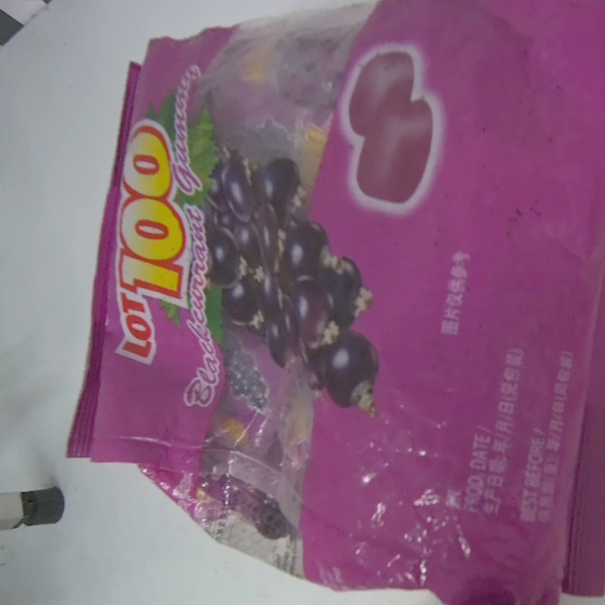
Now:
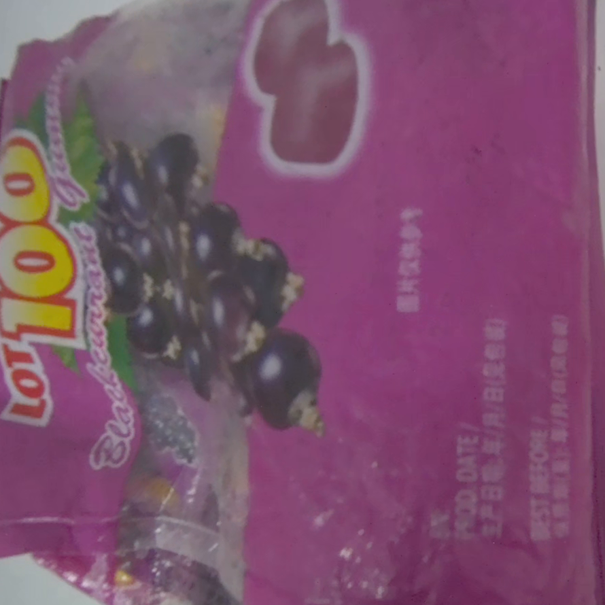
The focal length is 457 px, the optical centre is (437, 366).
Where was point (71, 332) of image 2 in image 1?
[177, 292]
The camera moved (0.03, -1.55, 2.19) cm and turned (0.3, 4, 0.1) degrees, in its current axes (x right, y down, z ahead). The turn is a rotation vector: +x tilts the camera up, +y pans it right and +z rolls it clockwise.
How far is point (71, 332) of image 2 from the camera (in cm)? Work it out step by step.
In image 1: (177, 292)
Lens distortion: small
Corrected for the turn = (177, 292) rotated by (-0.3, -4, -0.1) degrees = (133, 292)
Parallax in x = 133 − 71 = 62 px
Pixels from centre = 133 − 437 = -304 px
Depth = (focal length × move right − pixels from centre × move ahead) ÷ parallax = (457 × 0.03 − (-304) × 2.19) ÷ 62 = (13.71 − (-665.76)) ÷ 62 = 679.47 ÷ 62 = 11.0 cm
